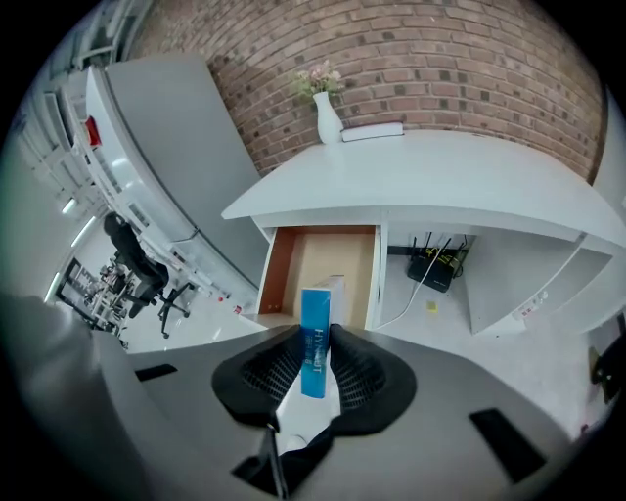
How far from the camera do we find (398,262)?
0.942 meters

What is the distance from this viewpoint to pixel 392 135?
16.47 inches

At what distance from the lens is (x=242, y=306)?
3.585 feet

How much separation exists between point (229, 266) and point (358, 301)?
64.7 centimetres

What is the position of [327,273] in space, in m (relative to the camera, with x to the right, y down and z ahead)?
(0.035, 0.069, 0.441)

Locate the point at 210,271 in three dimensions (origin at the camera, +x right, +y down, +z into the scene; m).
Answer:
(-0.652, 0.131, 0.807)

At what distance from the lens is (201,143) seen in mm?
490

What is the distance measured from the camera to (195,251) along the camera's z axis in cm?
63.0

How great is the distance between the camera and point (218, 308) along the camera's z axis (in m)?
1.152

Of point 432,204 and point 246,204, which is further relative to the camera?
point 246,204

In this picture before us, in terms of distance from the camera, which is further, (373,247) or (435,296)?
(435,296)

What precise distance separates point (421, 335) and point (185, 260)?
1581mm

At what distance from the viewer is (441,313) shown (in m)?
0.645

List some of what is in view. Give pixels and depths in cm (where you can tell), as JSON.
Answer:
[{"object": "white desk", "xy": [440, 187], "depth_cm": 17.8}, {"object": "open drawer", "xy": [293, 259], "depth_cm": 50.2}, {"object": "narrow blue box", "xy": [318, 305]}]

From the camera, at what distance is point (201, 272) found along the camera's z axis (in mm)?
943

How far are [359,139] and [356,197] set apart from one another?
0.439 meters

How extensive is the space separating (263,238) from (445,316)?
1187 mm

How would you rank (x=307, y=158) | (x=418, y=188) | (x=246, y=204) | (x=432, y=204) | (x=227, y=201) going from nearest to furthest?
(x=432, y=204), (x=418, y=188), (x=246, y=204), (x=307, y=158), (x=227, y=201)
